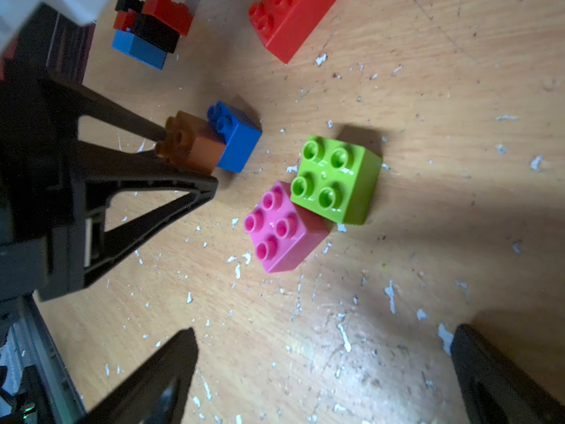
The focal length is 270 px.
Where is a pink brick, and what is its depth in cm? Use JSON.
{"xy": [281, 230], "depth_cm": 12.7}
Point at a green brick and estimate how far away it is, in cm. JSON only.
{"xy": [333, 177], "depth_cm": 11.6}
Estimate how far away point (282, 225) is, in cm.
12.7
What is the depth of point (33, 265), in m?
0.108
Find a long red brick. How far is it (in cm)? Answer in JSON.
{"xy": [300, 1], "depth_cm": 14.9}
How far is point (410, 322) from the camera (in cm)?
10.7
